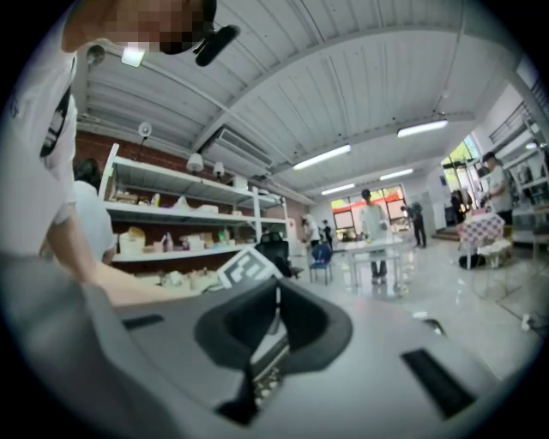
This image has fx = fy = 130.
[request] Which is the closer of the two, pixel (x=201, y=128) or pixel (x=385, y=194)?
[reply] pixel (x=201, y=128)
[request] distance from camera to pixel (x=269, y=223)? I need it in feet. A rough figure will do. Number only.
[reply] 10
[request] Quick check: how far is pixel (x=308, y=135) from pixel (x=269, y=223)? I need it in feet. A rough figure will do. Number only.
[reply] 7
